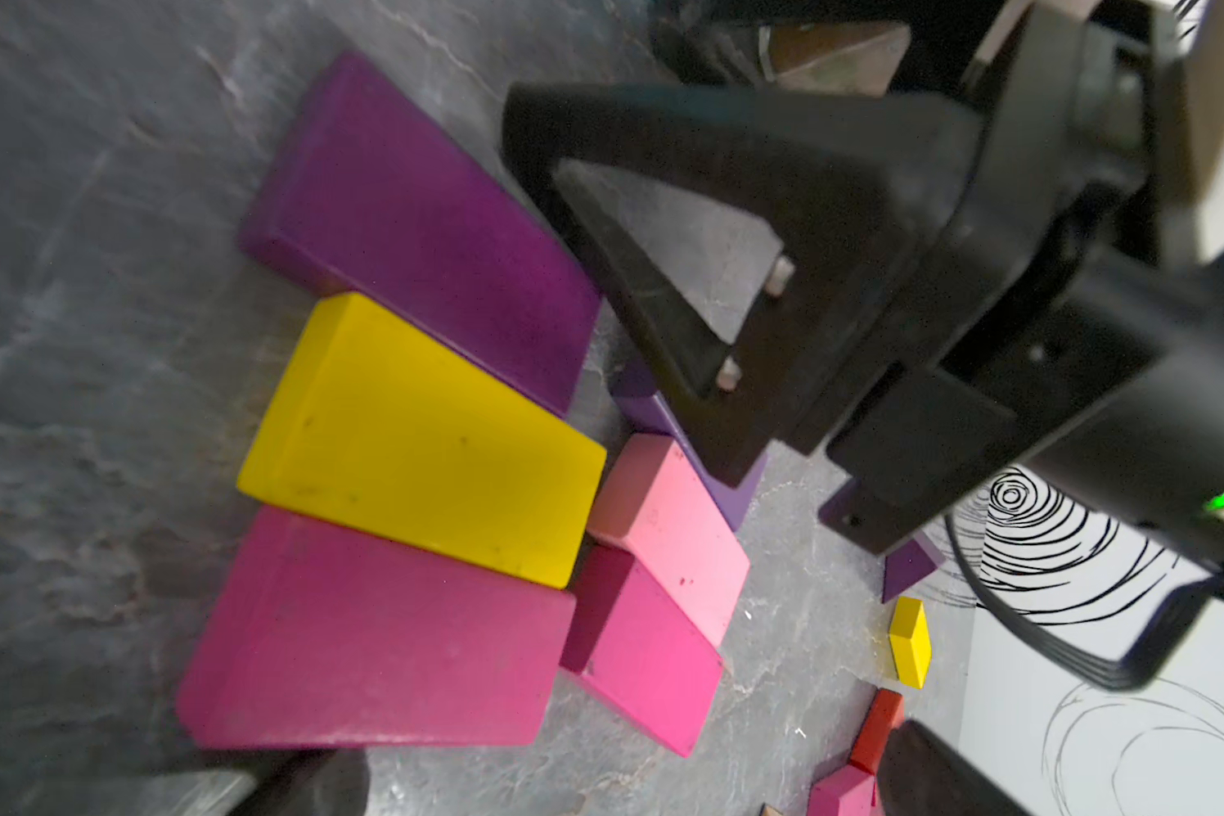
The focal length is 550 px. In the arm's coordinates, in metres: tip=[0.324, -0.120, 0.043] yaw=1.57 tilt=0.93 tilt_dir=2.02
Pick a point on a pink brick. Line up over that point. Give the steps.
Pink brick: pixel (365, 642)
Spot straight below the gripper: (531, 695)
Offset right in the picture ~ -0.032 m
Offset up in the picture ~ 0.022 m
Picture right, in the arm's axes = (cos(yaw), sin(yaw)) = (cos(1.57), sin(1.57)) = (0.001, 1.000)
Picture up, in the arm's axes = (-sin(yaw), cos(yaw)) = (-1.000, 0.001)
Move = offset right * picture right + offset up * picture up = -0.032 * (0.001, 1.000) + 0.022 * (-1.000, 0.001) = (-0.022, -0.032) m
New position = tip + move = (0.324, -0.120) + (-0.022, -0.032) = (0.302, -0.152) m
Length of the move = sqrt((-0.022)**2 + (-0.032)**2) = 0.039 m
Already lined up (within 0.02 m)? 0.039 >= 0.02, so no
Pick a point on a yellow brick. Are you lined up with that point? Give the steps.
Yellow brick: pixel (403, 447)
Spot straight below the gripper: (531, 695)
Offset right in the picture ~ -0.025 m
Offset up in the picture ~ 0.049 m
Picture right, in the arm's axes = (cos(yaw), sin(yaw)) = (cos(1.57), sin(1.57)) = (0.001, 1.000)
Picture up, in the arm's axes = (-sin(yaw), cos(yaw)) = (-1.000, 0.001)
Move = offset right * picture right + offset up * picture up = -0.025 * (0.001, 1.000) + 0.049 * (-1.000, 0.001) = (-0.049, -0.025) m
New position = tip + move = (0.324, -0.120) + (-0.049, -0.025) = (0.275, -0.145) m
Length of the move = sqrt((-0.049)**2 + (-0.025)**2) = 0.055 m
Lined up (within 0.02 m)? 0.055 >= 0.02, so no
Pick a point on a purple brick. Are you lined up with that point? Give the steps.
Purple brick: pixel (381, 215)
Spot straight below the gripper: (531, 695)
Offset right in the picture ~ -0.026 m
Offset up in the picture ~ 0.082 m
Picture right, in the arm's axes = (cos(yaw), sin(yaw)) = (cos(1.57), sin(1.57)) = (0.001, 1.000)
Picture up, in the arm's axes = (-sin(yaw), cos(yaw)) = (-1.000, 0.001)
Move = offset right * picture right + offset up * picture up = -0.026 * (0.001, 1.000) + 0.082 * (-1.000, 0.001) = (-0.082, -0.026) m
New position = tip + move = (0.324, -0.120) + (-0.082, -0.026) = (0.242, -0.146) m
Length of the move = sqrt((-0.082)**2 + (-0.026)**2) = 0.086 m
Lined up (within 0.02 m)? 0.086 >= 0.02, so no
